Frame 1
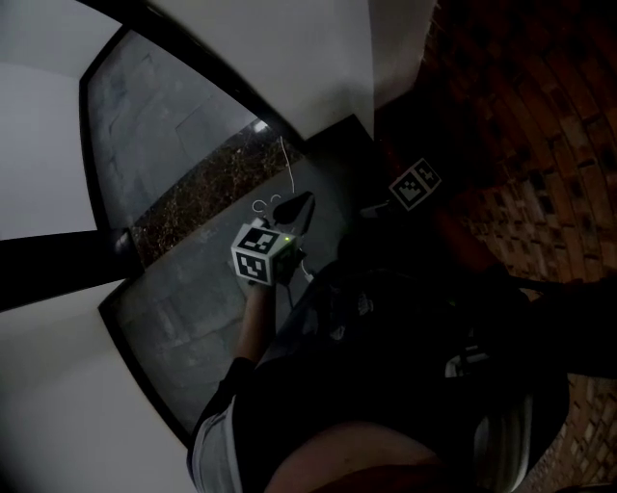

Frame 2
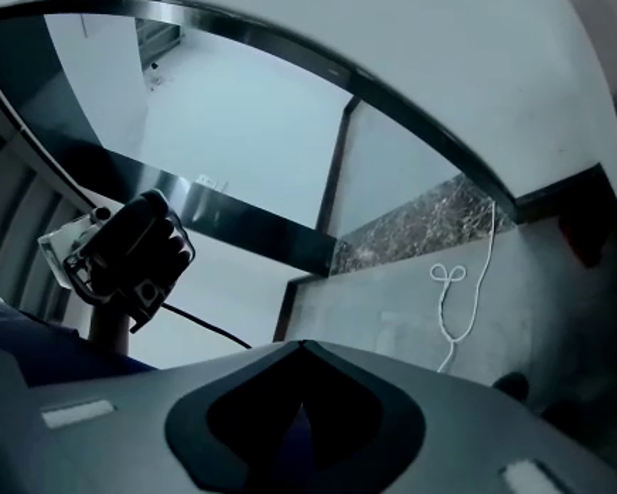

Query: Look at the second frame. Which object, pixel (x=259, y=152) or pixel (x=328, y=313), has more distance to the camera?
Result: Looks like pixel (x=259, y=152).
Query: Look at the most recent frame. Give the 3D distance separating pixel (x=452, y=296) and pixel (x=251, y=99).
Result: About 11.3 feet.
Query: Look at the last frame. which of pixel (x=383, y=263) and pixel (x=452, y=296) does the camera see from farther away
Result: Probably pixel (x=383, y=263).
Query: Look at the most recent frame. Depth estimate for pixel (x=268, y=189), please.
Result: Pixel (x=268, y=189) sits about 8.1 feet away.
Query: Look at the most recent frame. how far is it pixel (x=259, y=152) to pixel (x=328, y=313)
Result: Around 6.9 feet, point to point.
